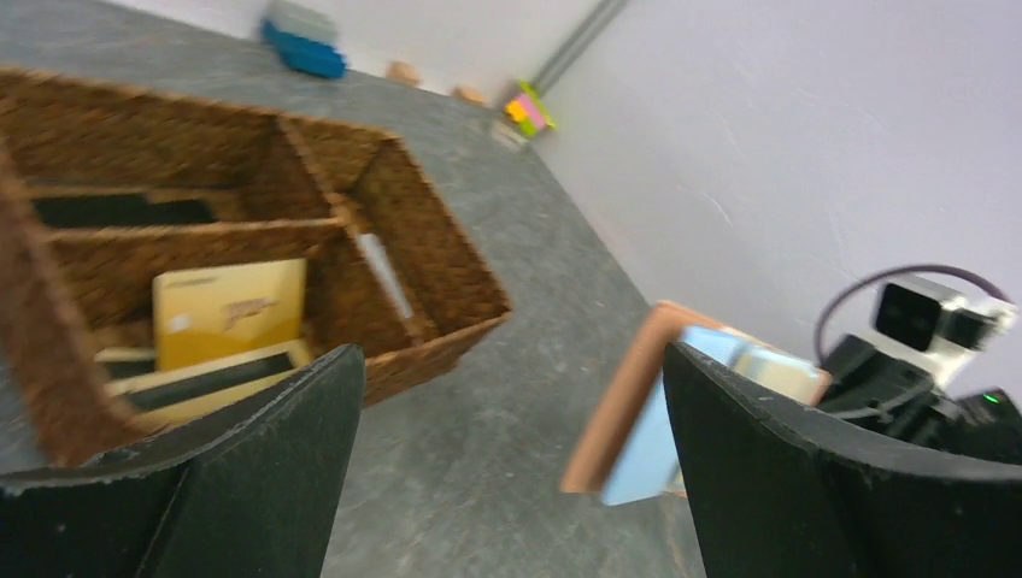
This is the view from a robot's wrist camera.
**Which horizontal direction must the brown woven divided basket at (303, 181) itself travel to be centred in the picture? Format: JSON**
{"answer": "right"}

**Assuming the camera doesn't move, which way should the gold-tan card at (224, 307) be pushed sideways so it sits in the horizontal centre of the image? Format: JSON**
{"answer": "right"}

**For moving the brown woven divided basket at (303, 181) to the gold-tan card, state the direction in the image: up or down. Format: JSON**
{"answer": "down"}

